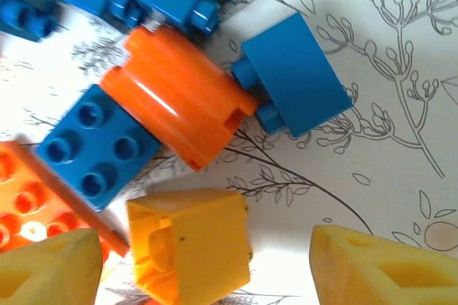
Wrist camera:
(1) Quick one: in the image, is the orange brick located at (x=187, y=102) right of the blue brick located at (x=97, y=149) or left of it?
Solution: right
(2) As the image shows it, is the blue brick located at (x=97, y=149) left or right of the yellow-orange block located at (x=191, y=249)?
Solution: left
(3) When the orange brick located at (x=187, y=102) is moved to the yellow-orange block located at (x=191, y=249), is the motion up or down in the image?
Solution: down
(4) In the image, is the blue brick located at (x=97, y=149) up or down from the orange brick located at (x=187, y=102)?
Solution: down
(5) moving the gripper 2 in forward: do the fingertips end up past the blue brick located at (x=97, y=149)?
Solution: yes
